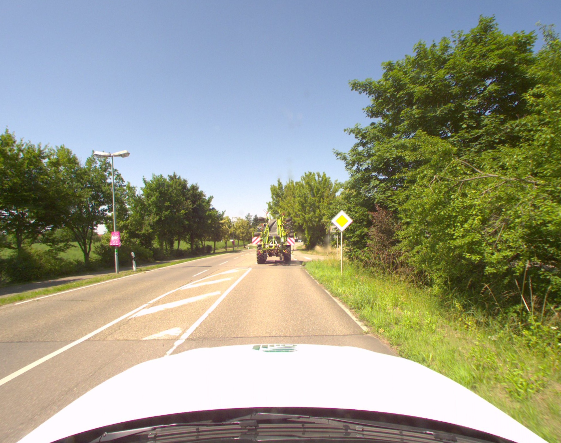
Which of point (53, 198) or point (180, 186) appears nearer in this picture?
point (53, 198)

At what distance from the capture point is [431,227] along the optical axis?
4.95 metres

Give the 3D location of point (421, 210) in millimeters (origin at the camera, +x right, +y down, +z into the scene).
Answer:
(2343, -170, 4695)

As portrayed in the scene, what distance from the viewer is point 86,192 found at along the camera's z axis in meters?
20.1

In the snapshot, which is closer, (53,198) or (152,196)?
(53,198)

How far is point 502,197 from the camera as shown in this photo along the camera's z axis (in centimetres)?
450

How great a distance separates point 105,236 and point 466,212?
101 ft

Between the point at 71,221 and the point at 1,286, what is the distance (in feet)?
19.3

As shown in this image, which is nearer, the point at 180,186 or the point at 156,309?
the point at 156,309

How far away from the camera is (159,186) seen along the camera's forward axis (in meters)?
31.9

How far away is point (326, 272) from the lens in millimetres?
11839

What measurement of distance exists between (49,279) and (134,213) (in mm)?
14330

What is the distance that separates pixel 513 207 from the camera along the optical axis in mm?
4046

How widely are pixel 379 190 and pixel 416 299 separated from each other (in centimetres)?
532

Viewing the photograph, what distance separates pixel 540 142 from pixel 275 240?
13.7 m

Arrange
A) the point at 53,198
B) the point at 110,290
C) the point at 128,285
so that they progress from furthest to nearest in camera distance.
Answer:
the point at 53,198
the point at 128,285
the point at 110,290

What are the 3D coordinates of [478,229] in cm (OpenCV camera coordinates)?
(319, 15, 456)

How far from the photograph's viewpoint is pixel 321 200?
138 ft

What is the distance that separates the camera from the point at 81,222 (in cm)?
1951

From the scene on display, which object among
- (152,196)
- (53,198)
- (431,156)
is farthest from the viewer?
(152,196)

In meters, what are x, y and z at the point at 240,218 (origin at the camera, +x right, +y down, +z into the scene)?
(-11.57, -0.58, 77.53)

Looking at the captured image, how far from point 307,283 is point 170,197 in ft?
93.1

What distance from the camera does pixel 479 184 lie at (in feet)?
15.9
